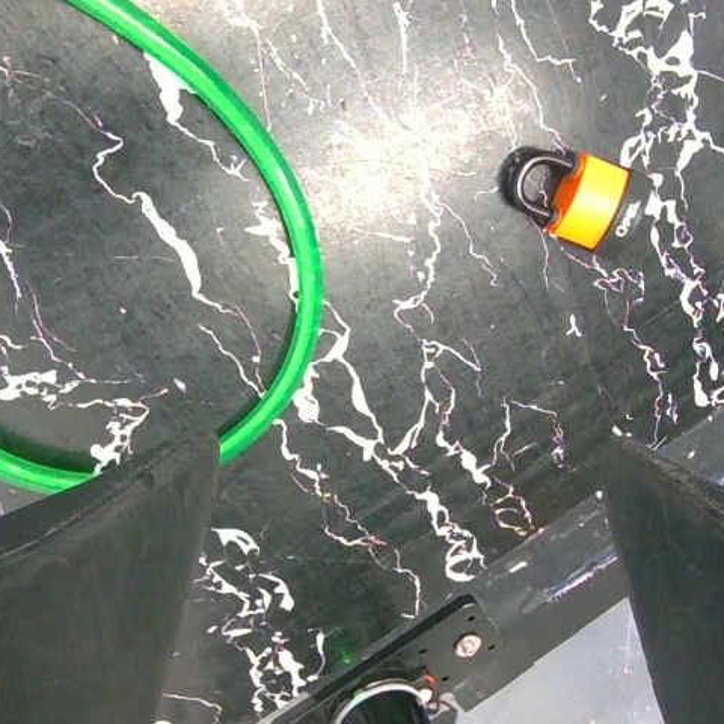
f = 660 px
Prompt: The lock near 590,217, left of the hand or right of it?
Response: right

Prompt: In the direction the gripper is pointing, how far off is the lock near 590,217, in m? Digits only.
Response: 0.185

